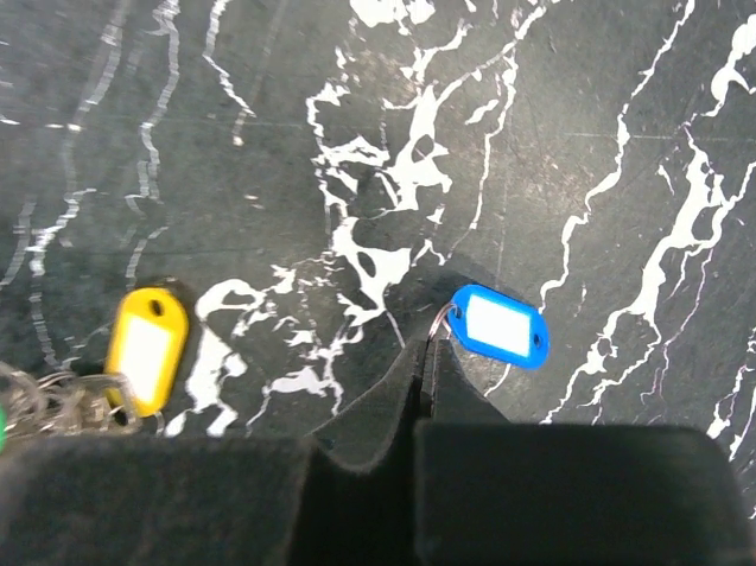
Question: If something struck the blue-tagged key at pixel x=496, y=325 on its left as seen in the photo, would the blue-tagged key at pixel x=496, y=325 move toward the edge or the middle of the frame?
Answer: The edge

Question: If an object sitting exactly at the photo's centre swapped places with the blue-tagged key at pixel x=496, y=325, which way would the blue-tagged key at pixel x=496, y=325 move, left or right?
Answer: Left

Question: If the image were rotated 180 degrees, which side would the yellow tag at pixel x=151, y=323 be on, left or right?
Answer: Right

